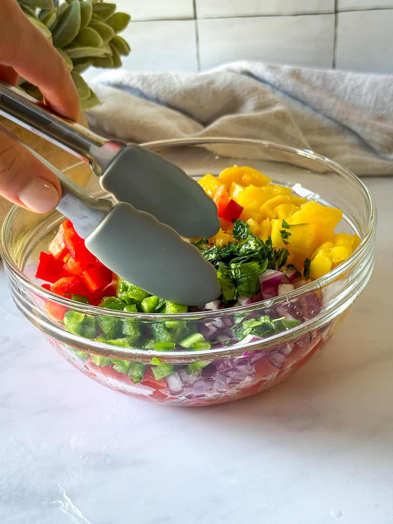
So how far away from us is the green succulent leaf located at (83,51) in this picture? The camera is separated from the green succulent leaf located at (83,51) by 0.62 m.
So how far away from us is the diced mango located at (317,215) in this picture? The camera is separated from the diced mango located at (317,215) by 0.50 m.
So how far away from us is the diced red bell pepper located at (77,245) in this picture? The camera is separated from the diced red bell pepper located at (77,245) by 0.50 m.
